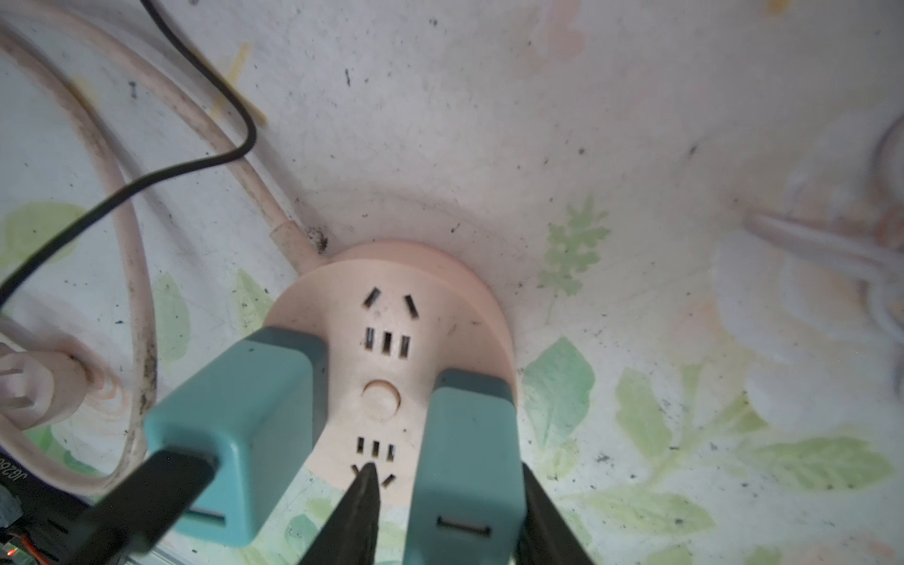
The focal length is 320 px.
How far would the fingers have to move in a straight line to touch the round button? Round it.
3 centimetres
How far would the fingers have to move in a straight line to touch the round power strip? Round it.
5 centimetres
